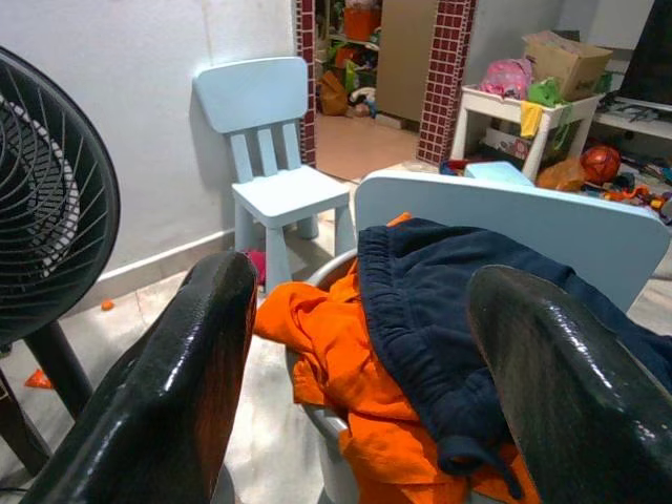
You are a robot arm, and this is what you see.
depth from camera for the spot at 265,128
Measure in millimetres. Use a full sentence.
The range from the camera to the spot at 265,128 is 1361 millimetres.
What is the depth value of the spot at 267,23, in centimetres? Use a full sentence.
The range from the camera to the spot at 267,23 is 128.3 centimetres.
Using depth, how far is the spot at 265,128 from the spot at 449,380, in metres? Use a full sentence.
A straight line from the spot at 265,128 to the spot at 449,380 would be 1.211 metres long.
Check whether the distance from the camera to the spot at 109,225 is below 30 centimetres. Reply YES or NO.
NO
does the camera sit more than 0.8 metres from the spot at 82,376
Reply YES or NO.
NO
